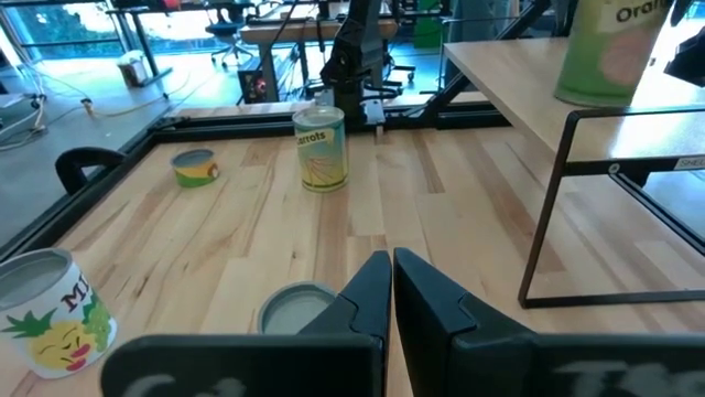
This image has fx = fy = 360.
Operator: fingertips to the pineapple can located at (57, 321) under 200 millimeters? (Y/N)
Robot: N
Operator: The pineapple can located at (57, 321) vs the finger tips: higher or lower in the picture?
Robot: lower
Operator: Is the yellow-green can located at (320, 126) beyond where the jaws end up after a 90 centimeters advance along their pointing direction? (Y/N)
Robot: N
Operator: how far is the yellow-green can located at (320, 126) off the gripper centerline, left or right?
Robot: 0.06 meters to the left
